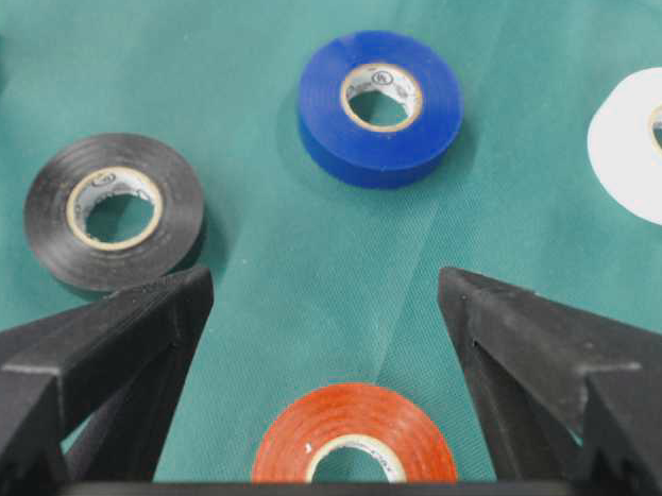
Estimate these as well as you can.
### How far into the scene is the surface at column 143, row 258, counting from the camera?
26.9 cm

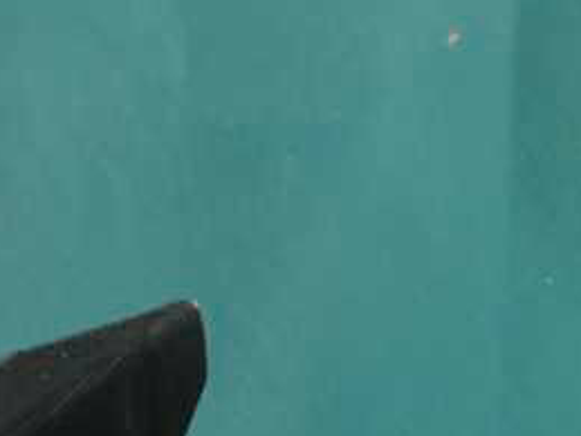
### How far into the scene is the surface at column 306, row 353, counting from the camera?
30.2 cm

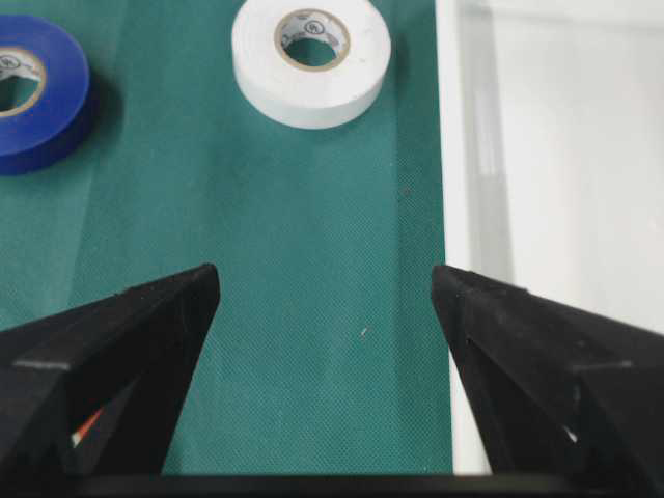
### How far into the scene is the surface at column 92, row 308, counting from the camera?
11.5 cm

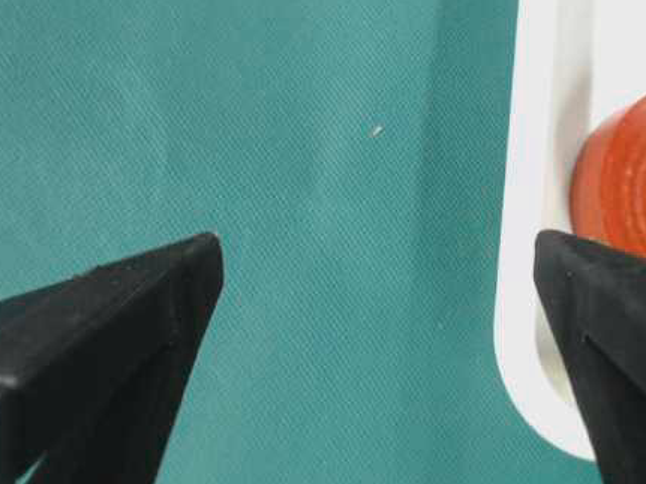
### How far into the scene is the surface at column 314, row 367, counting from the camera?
27.3 cm

